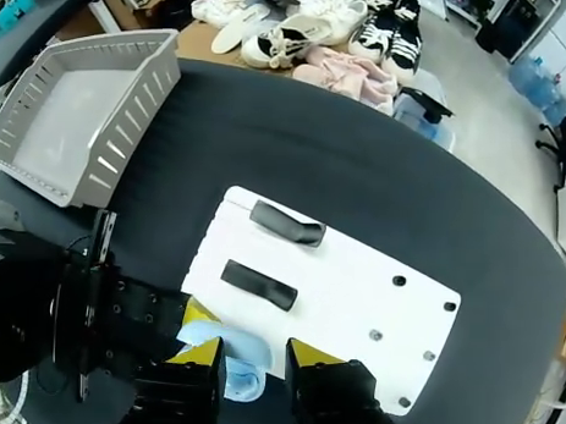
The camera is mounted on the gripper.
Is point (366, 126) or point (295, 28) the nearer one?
Point (366, 126)
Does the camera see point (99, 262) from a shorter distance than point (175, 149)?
Yes
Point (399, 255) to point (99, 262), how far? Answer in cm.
Roughly 27.5 cm
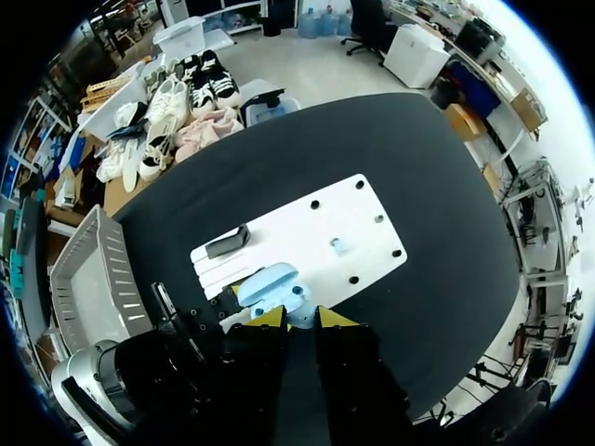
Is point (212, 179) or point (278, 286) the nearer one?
Point (278, 286)
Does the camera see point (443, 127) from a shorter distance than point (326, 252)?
No
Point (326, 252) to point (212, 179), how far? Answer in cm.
Roughly 21.8 cm
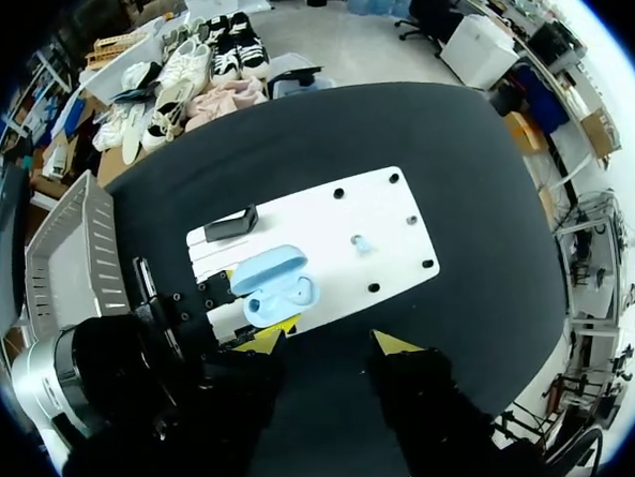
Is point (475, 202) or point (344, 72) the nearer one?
Point (475, 202)
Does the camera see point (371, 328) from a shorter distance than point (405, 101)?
Yes
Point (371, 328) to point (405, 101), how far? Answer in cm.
Roughly 37.7 cm
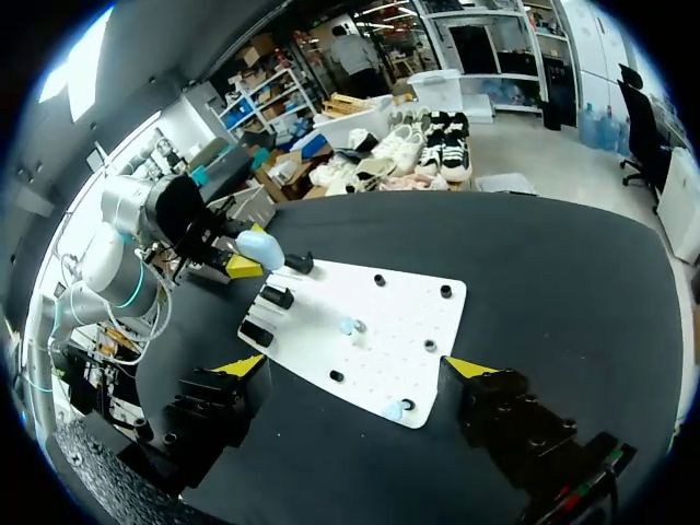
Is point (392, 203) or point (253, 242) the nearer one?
Point (253, 242)
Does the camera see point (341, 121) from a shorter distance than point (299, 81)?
Yes
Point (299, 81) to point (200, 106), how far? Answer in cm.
Roughly 254.6 cm
